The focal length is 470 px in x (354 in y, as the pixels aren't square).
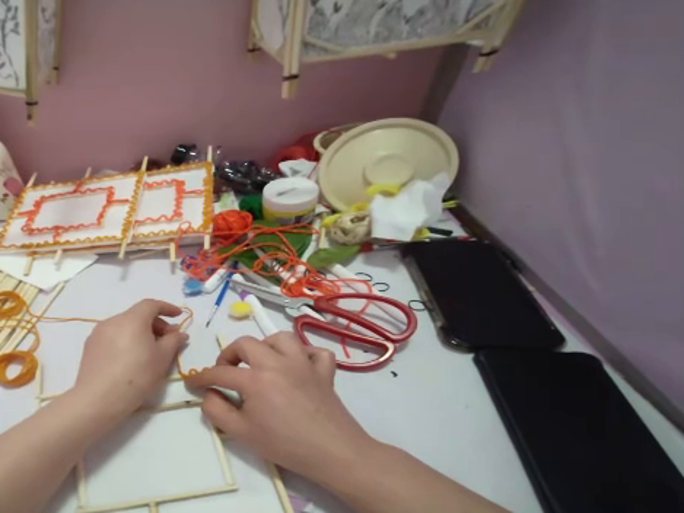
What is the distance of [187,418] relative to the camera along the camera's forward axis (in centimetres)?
32.3

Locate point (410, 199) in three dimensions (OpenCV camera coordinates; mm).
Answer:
(56, -71, 541)

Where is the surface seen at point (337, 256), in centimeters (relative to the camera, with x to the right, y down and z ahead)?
(-0.6, 0.0, 51.9)

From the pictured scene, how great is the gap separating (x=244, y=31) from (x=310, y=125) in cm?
15.6

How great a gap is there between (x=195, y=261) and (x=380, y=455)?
282mm

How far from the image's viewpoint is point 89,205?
19.41 inches

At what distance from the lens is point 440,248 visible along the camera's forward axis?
1.826ft

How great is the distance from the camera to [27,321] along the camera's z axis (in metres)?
0.372

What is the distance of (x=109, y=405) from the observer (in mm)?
261

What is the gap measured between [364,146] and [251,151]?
0.137m

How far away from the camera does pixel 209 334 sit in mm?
401

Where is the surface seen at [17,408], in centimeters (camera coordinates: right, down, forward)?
(-24.2, 15.9, 29.6)

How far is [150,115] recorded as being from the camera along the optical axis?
1.895 feet

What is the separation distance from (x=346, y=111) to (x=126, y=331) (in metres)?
0.482

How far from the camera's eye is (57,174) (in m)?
0.586

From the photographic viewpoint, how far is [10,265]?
42.9cm
